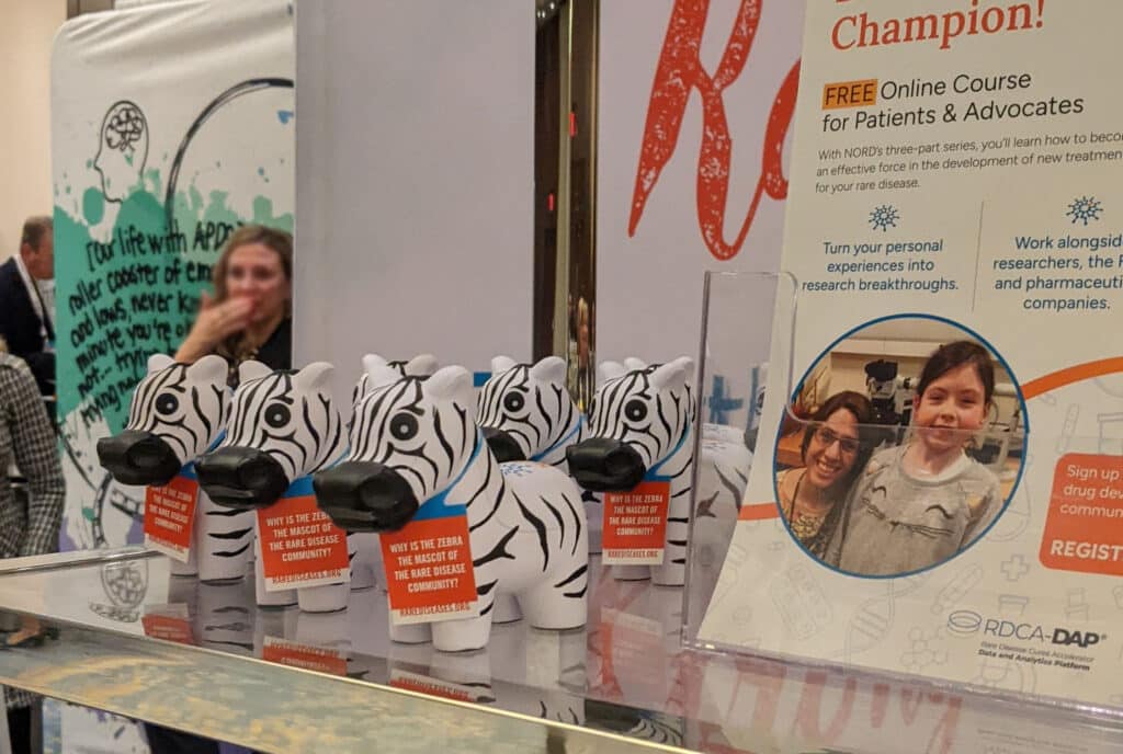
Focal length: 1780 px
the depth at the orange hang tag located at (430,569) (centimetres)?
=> It's about 56.8 cm away.
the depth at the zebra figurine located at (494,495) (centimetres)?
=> It's about 58.9 cm away.
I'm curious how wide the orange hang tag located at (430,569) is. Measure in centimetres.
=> It's about 2.8 cm across.
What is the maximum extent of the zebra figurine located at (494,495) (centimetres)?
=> It comes to about 10.2 cm.
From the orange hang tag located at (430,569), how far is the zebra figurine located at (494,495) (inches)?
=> It comes to 1.4 in.
